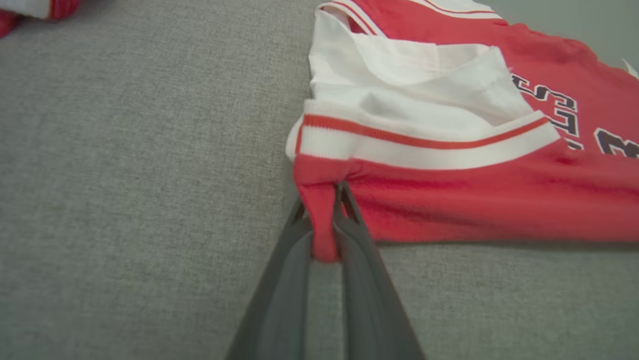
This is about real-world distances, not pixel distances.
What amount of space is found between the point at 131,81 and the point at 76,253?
8.3 centimetres

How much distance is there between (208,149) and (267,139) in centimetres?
2.7

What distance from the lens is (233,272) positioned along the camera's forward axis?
9.9cm

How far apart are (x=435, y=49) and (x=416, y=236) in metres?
0.124

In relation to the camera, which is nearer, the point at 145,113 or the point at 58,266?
the point at 58,266

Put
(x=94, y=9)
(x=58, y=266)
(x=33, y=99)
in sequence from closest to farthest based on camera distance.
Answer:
1. (x=58, y=266)
2. (x=33, y=99)
3. (x=94, y=9)

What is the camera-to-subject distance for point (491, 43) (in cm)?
21.6

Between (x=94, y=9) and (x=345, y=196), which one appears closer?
(x=345, y=196)

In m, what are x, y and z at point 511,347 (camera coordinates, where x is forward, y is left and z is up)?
(0.110, -0.084, -0.073)

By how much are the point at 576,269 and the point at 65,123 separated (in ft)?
0.845

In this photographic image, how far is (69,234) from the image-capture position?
0.091m

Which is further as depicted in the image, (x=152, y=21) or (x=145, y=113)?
(x=152, y=21)

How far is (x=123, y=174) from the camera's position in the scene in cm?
10.3

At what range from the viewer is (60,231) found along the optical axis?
0.296ft

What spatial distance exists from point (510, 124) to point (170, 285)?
178 millimetres

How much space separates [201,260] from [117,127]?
7.1 cm

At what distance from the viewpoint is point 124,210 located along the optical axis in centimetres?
9.8

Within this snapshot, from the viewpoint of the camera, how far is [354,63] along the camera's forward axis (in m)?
0.144

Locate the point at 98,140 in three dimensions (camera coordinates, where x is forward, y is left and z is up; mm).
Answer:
(106, 95, 17)

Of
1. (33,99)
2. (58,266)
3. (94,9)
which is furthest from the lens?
(94,9)

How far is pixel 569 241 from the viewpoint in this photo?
137 millimetres

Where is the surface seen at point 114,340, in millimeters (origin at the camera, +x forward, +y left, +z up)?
(84, 69, -54)

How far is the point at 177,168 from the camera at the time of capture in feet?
0.357
